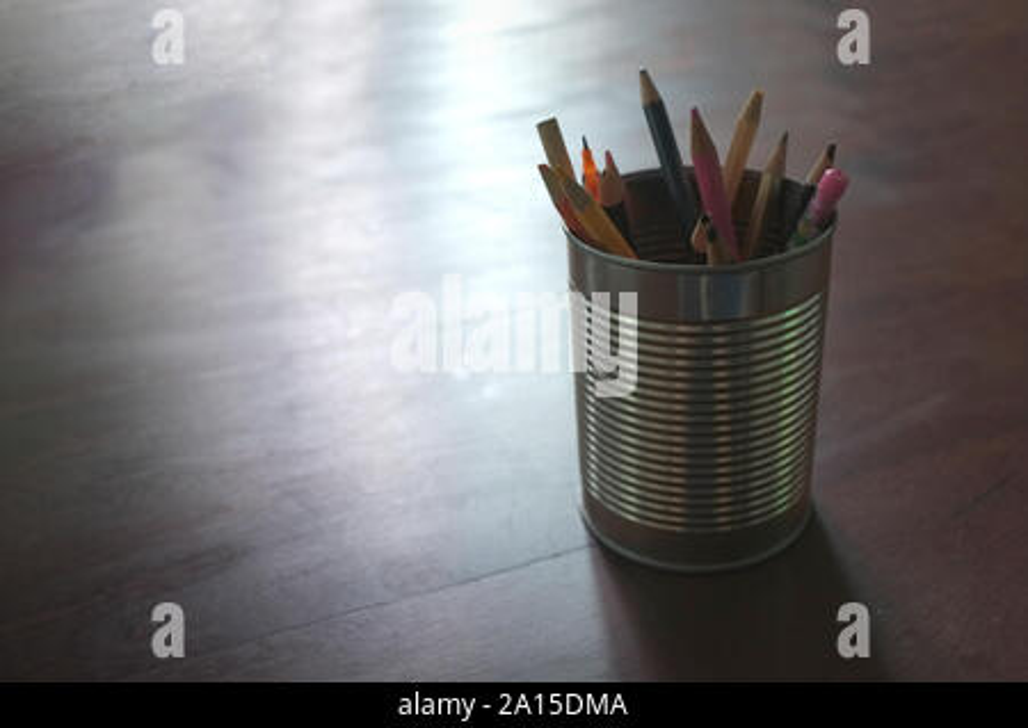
**Find the real distance, not the image one, between the wooden pencil near column 668, row 151 and the yellow pencil near column 766, row 197. Round it.**
3 cm.

**Find the real distance, not the image one, between the pencil holder near column 700, row 389 and the pink pencil near column 711, row 183. Round it.**
6 cm.

**Find the real distance, not the image one, between the surface at column 800, row 526 and the surface at column 720, row 309. Round it.**
9 cm.

**Find the real distance, not the image one, between the surface at column 930, row 432 and the surface at column 962, row 510. Round it.**
4 cm.

**Nearer to camera: the surface at column 930, row 432, or the pink pencil near column 711, row 183?**
The pink pencil near column 711, row 183.

**What's the distance from my viewpoint to the yellow pencil near column 766, row 197? Round it.**
59 cm.

